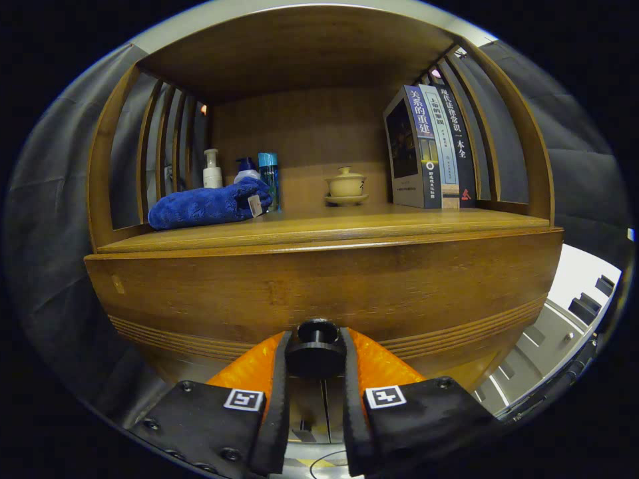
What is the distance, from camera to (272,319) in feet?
0.494

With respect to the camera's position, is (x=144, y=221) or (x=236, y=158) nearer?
(x=144, y=221)

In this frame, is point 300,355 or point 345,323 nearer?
point 300,355

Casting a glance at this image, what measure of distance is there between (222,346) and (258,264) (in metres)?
0.096

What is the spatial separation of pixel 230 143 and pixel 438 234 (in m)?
0.542

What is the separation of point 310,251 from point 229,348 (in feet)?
0.401

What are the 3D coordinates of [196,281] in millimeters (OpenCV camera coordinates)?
(-98, 37, 151)

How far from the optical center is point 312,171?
1.634 feet

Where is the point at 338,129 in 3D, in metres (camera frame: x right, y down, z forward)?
(0.048, -0.313, 0.474)

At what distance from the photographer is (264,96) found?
0.454 metres

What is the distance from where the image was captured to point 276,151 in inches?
19.22

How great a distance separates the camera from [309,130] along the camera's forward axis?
47.6 cm

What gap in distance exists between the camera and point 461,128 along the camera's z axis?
0.266m

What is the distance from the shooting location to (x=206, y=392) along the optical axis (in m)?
0.059

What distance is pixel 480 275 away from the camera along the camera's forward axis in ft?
0.465

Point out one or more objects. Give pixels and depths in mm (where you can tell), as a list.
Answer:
- round black knob (315, 347)
- folded blue towel (206, 205): 261 mm
- pale floor (576, 293)
- lidded tea bowl (345, 187): 411 mm
- countertop (350, 229): 156 mm

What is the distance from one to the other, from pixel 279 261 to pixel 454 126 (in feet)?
1.212

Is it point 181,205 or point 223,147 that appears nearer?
point 181,205
